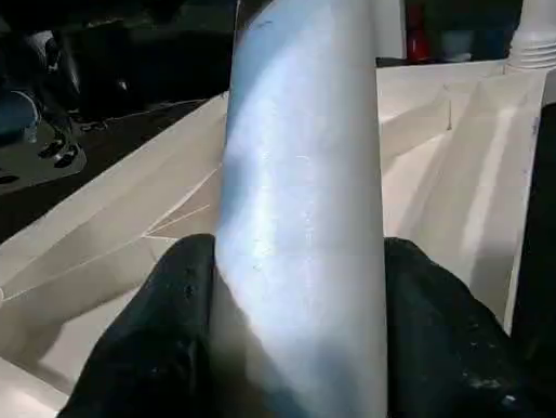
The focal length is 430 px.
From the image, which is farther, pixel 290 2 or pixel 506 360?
pixel 290 2

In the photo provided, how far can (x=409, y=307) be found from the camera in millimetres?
85

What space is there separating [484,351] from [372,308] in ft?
0.08

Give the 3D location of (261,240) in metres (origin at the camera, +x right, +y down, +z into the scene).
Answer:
(-0.004, 0.007, 0.091)

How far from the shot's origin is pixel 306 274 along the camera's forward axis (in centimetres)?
8.6

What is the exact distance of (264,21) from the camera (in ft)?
0.35

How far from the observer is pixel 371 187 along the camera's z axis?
0.10 meters

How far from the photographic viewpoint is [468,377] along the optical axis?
6.6cm

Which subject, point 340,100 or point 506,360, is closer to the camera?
point 506,360

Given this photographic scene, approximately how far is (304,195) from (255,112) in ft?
0.08

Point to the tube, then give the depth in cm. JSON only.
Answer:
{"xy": [299, 233], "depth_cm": 8.9}

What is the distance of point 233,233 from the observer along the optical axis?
95mm

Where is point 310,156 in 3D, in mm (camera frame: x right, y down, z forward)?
(7, -11, 94)

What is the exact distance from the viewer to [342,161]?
0.10 meters

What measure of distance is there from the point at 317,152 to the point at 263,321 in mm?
38

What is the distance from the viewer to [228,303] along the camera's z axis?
0.09 m
